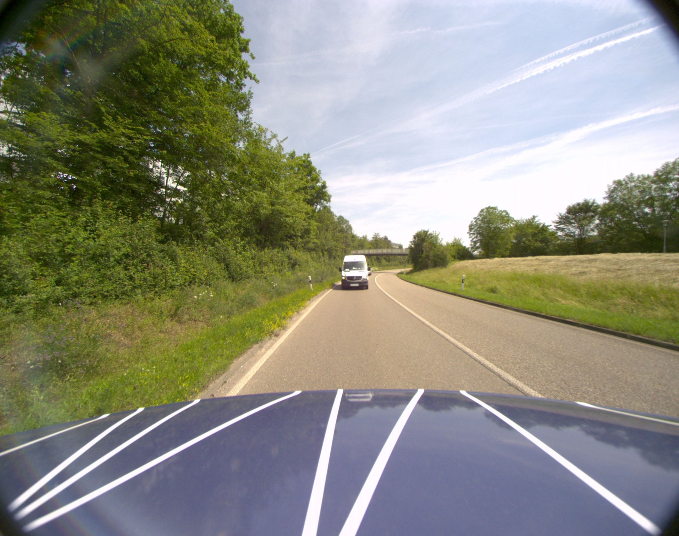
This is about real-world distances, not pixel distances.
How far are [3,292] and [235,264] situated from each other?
25.2ft

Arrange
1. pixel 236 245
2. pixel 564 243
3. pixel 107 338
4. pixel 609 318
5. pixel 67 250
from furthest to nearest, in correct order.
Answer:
pixel 564 243, pixel 236 245, pixel 609 318, pixel 67 250, pixel 107 338

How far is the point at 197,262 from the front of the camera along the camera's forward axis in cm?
911

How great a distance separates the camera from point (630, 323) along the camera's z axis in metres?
6.01

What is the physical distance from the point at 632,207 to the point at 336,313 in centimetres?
4150

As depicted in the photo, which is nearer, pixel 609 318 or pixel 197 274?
pixel 609 318

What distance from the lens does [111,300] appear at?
18.3ft

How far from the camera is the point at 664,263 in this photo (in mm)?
11101

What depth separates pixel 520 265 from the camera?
1985cm

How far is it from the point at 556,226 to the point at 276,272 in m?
51.3

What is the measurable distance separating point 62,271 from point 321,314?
6.46 metres

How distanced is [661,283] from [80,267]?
17.8m

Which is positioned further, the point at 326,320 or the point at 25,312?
the point at 326,320

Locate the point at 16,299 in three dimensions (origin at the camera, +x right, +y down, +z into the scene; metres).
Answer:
(-5.34, 0.48, 3.93)

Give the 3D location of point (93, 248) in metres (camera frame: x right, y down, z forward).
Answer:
(-5.80, -0.53, 5.61)

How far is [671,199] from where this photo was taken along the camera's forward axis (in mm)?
26250

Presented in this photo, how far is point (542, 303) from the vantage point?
8732 mm

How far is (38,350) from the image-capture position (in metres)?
3.17

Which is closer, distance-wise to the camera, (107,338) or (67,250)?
(107,338)

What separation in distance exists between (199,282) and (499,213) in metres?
50.6

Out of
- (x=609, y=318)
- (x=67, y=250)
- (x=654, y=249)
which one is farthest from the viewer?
(x=654, y=249)

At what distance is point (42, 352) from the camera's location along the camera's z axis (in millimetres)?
3579

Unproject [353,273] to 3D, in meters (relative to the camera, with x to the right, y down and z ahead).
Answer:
(0.98, 0.21, 17.85)
